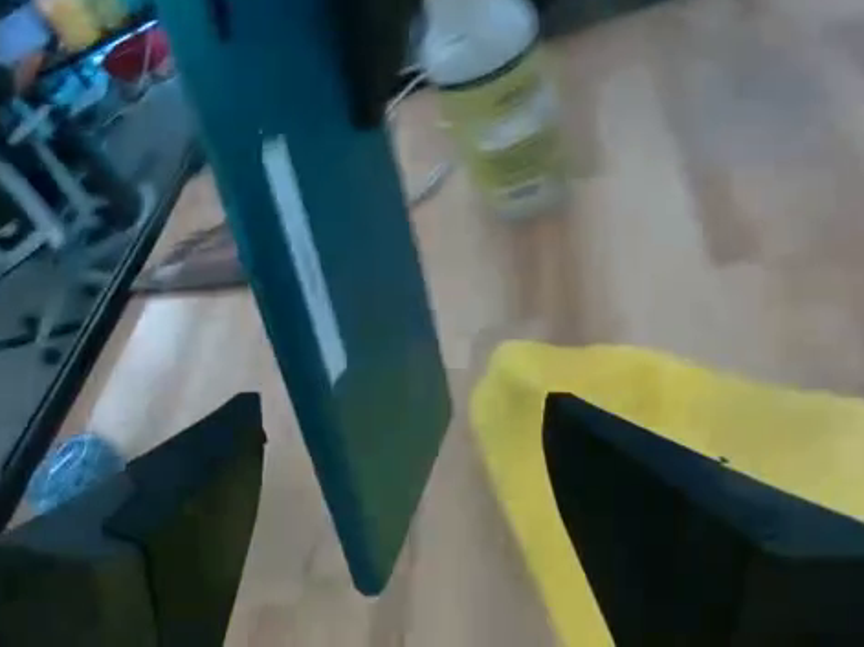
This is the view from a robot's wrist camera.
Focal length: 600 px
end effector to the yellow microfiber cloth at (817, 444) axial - 0.122 meters
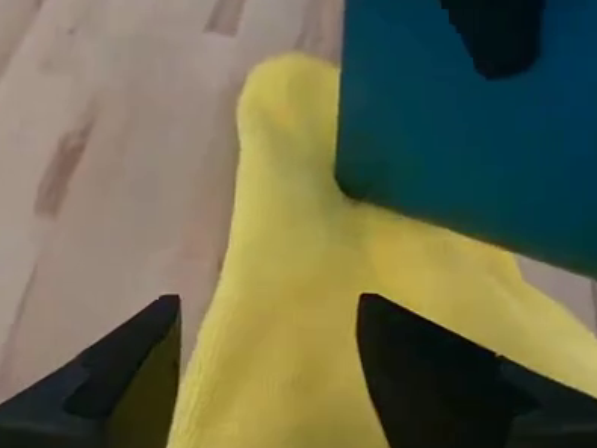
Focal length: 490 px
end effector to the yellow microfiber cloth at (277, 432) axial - 0.015 meters
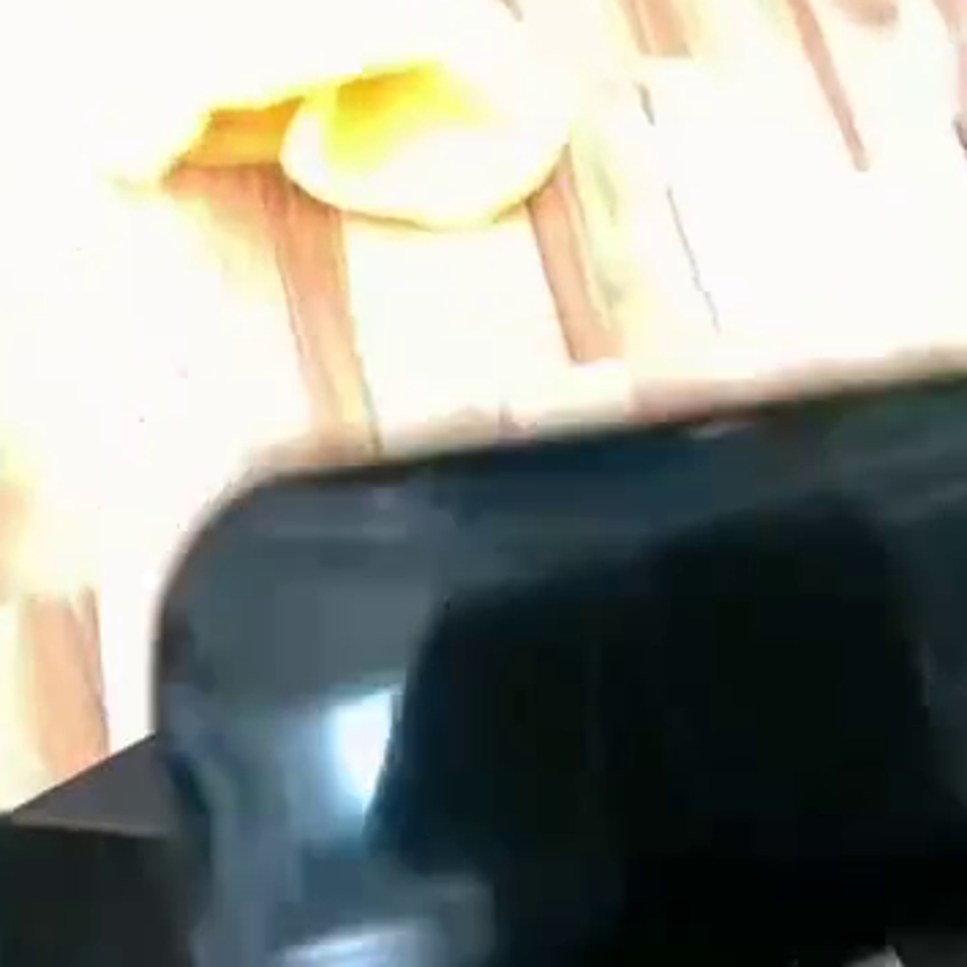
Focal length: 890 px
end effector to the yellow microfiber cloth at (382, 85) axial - 0.250 meters
